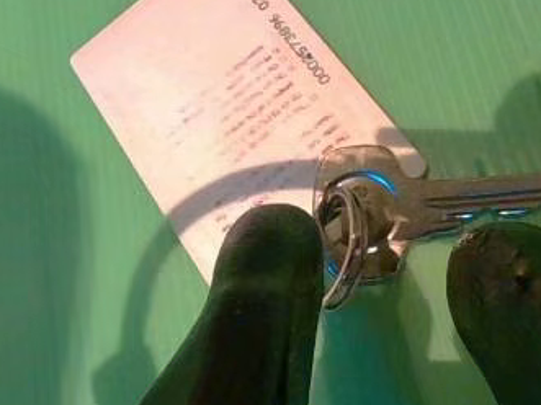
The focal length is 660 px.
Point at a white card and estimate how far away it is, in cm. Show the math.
Pixel: (223, 97)
Edges: (147, 188), (328, 48)
Span in pixels = √((328 - 147)² + (188 - 48)²) = 229 px
Real span ≈ 4.8 cm
Depth = focal length · real span / span in pixels = 660 · 4.8 / 229 = 13.8 cm
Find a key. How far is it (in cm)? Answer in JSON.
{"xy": [404, 208], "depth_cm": 12.2}
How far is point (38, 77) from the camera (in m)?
0.155
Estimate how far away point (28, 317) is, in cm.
14.0
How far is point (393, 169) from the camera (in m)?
0.126
